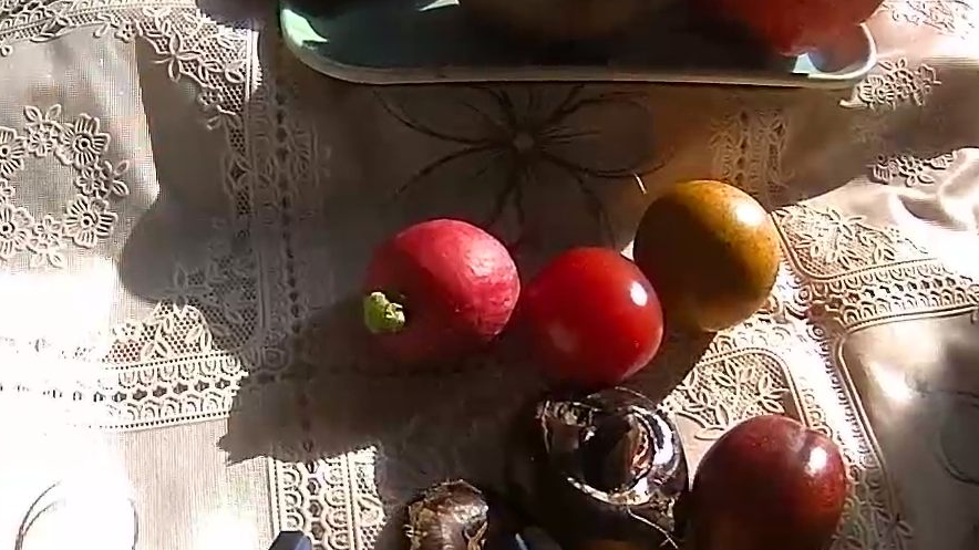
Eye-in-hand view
Prompt: If a visual-servo error is the speckled orange-brown fruit located at (707,252)'s pixel position minus the green stub's, does the x part of that error point right or left?
Response: Right.

Prompt: Which way do you tap the speckled orange-brown fruit located at (707,252), left or right in this view, to open the gap between it and the green stub?
Response: Right.

